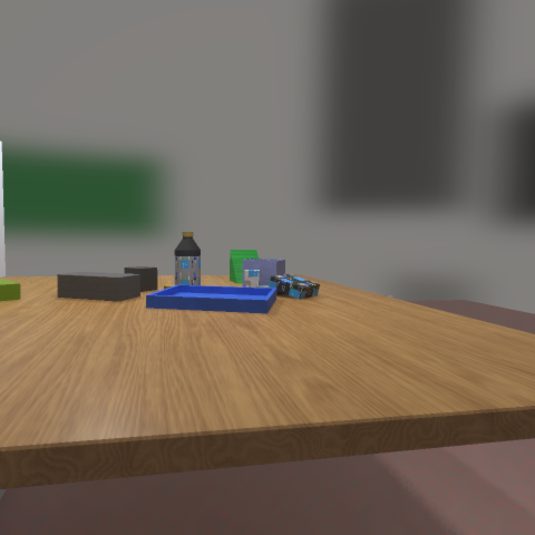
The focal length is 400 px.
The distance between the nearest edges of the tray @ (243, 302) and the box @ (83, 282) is 78 millimetres.
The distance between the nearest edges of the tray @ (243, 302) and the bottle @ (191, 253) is 48 millimetres.
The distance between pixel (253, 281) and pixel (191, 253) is 185 millimetres.
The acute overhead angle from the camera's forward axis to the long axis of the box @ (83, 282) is 76°.
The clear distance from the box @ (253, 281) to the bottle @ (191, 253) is 119 millimetres.
